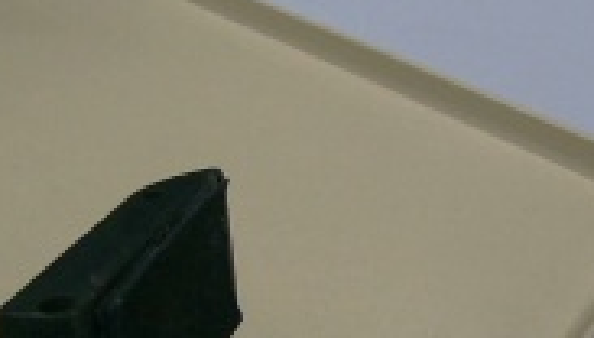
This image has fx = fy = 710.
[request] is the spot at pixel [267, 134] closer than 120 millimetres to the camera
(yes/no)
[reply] no
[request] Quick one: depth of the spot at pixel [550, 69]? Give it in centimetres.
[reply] 31.1 centimetres
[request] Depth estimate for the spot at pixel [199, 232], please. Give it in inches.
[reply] 3.5 inches
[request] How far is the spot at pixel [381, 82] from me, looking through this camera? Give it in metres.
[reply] 0.302 metres
